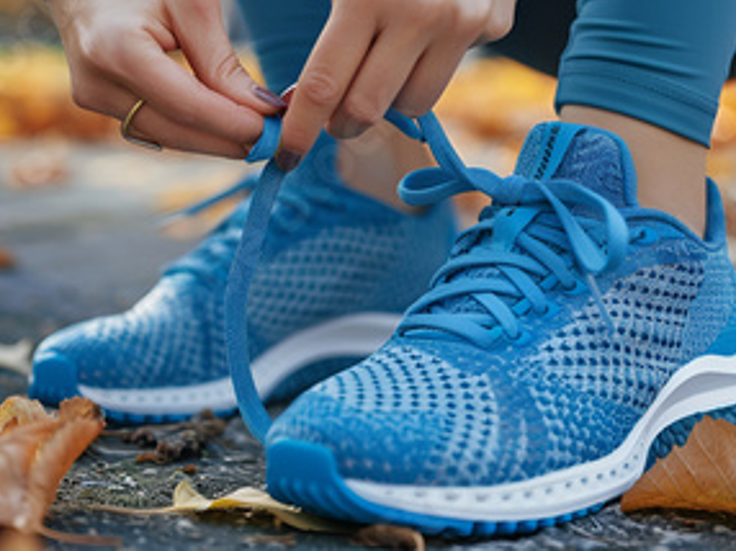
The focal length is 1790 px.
In camera coordinates, the shoe with blue laces at <528, 356> has a depth of 77.0cm.
